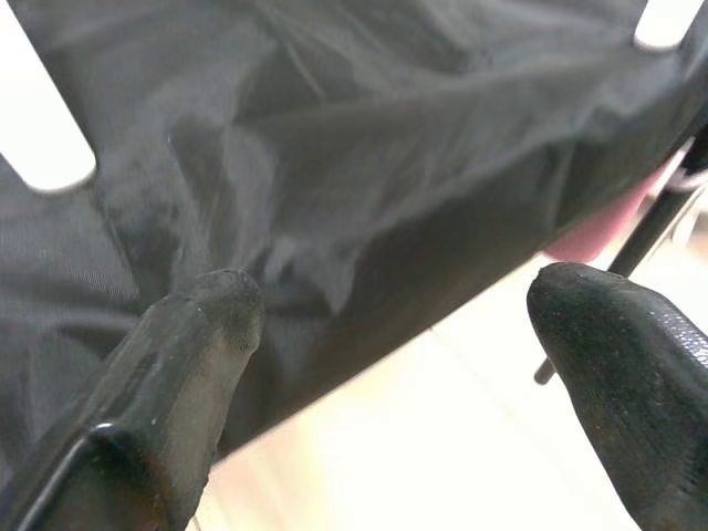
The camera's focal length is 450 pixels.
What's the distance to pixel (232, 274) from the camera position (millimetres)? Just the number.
95
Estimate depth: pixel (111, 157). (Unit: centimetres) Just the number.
17.6
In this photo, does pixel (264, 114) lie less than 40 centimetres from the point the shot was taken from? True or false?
true
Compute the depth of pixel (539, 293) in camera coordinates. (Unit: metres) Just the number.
0.098
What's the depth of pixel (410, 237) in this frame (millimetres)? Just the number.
205
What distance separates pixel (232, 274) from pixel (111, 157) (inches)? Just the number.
4.6
